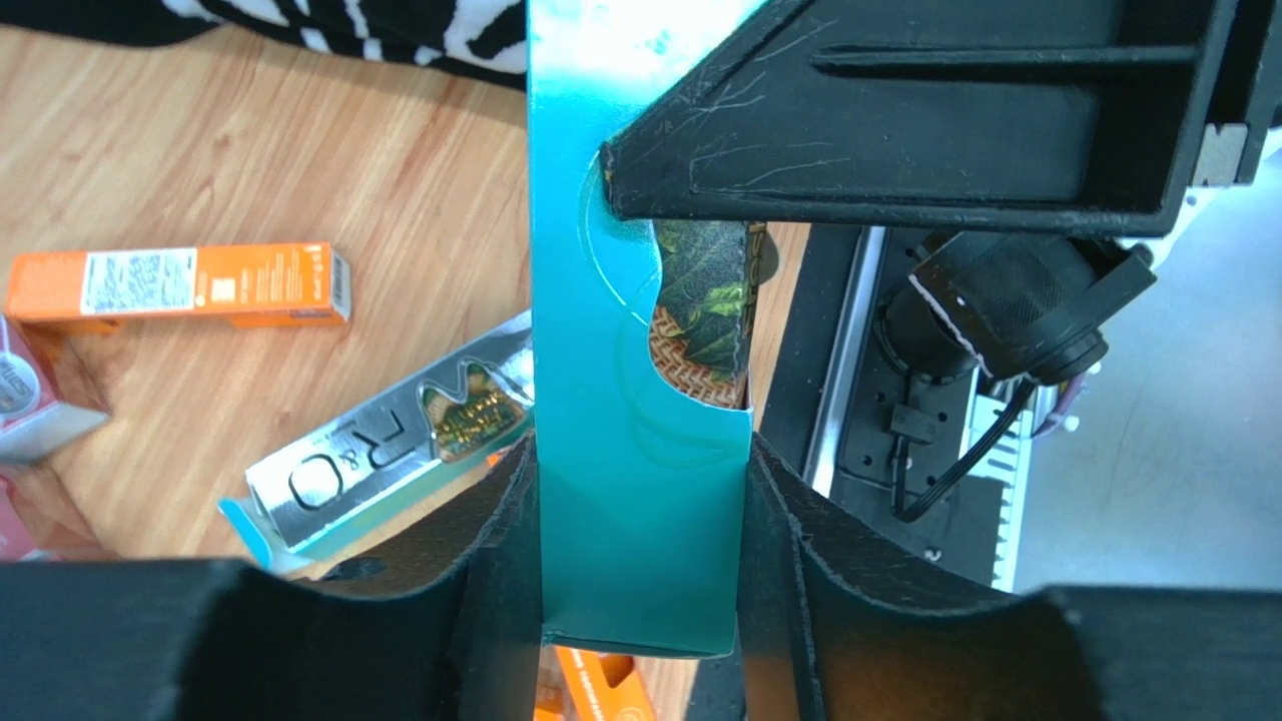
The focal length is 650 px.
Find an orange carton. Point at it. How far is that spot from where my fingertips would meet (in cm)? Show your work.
Where the fingertips would meet: at (647, 449), depth ≈ 14.9 cm
Orange carton: at (255, 286), depth ≈ 34.5 cm
Ahead = object depth - fingertip depth = 34.5 - 14.9 = 19.6 cm
Right of the fingertips ≈ -21.0 cm
Down from the fingertips ≈ -6.2 cm
Straight-line distance = √(ahead² + right² + down²) = √(19.6² + (-21.0)² + (-6.2)²) = 29.4 cm
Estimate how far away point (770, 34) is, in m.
0.09
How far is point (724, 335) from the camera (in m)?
0.12
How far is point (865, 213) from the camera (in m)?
0.10
